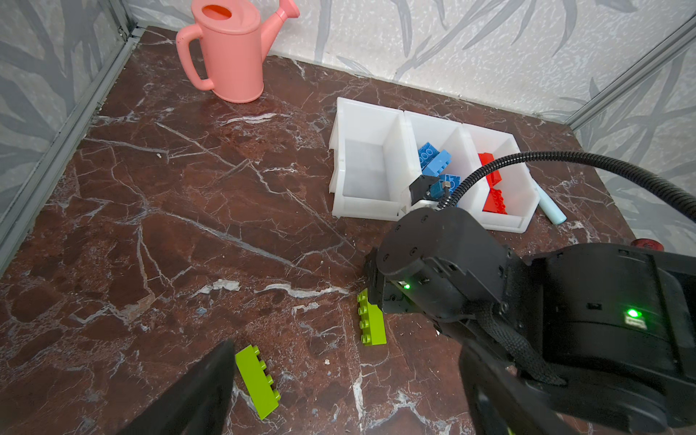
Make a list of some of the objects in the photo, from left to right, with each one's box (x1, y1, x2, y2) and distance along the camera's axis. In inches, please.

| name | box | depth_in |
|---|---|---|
| pink watering can | [176, 0, 300, 103] | 14.4 |
| green toy brick | [235, 345, 281, 419] | 9.7 |
| white compartment tray | [329, 98, 539, 233] | 19.0 |
| blue toy brick | [418, 142, 439, 170] | 17.8 |
| red toy brick | [478, 153, 502, 188] | 19.1 |
| red toy brick | [483, 188, 507, 215] | 17.9 |
| light blue marker | [534, 181, 567, 225] | 20.1 |

